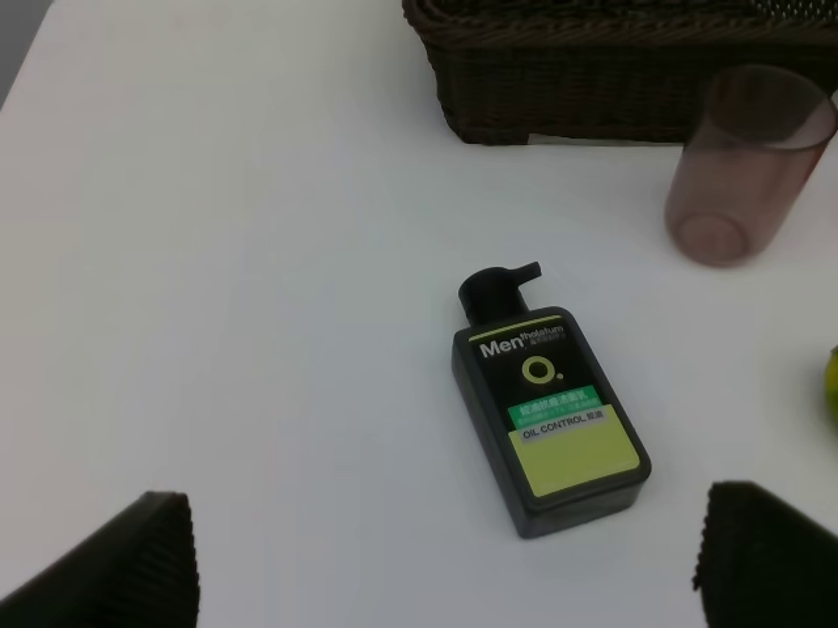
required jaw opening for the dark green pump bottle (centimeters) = 6.7
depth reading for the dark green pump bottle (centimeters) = 37.9
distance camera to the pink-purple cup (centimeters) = 40.4
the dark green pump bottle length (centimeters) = 14.2
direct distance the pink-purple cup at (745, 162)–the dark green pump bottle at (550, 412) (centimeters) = 16.2
